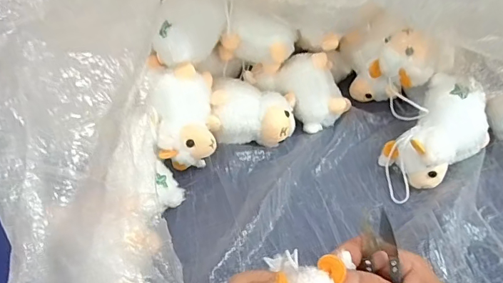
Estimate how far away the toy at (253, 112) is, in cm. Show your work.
Edges: (212, 112), (293, 112)
Real size ≈ 8.9 cm
Apparent size = 293 - 212 = 81 px
Focal length ≈ 410 px
Distance = focal length * real size / apparent size = 410 * 8.9 / 81 = 45.0 cm
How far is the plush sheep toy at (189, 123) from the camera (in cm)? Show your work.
Edges: (179, 65), (195, 167)
Real size ≈ 10.8 cm
Apparent size = sqrt((195 - 179)^2 + (167 - 65)^2) = 103 px
Distance = focal length * real size / apparent size = 410 * 10.8 / 103 = 43.0 cm
